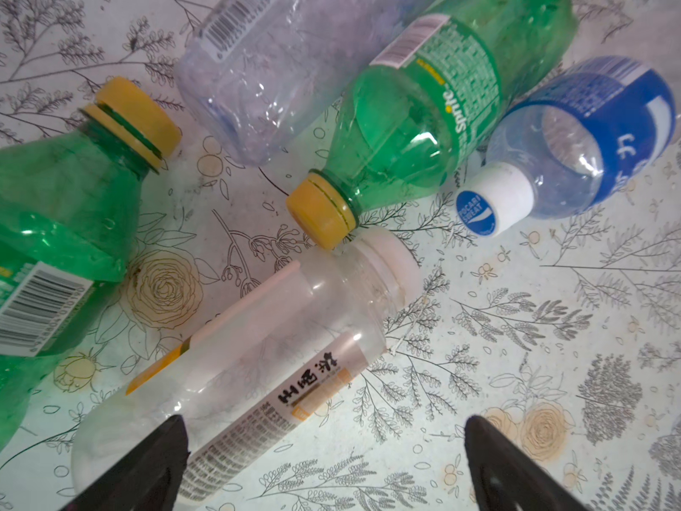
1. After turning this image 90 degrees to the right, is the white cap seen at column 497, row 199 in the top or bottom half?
Bottom.
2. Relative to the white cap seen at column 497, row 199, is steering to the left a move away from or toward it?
Away from.
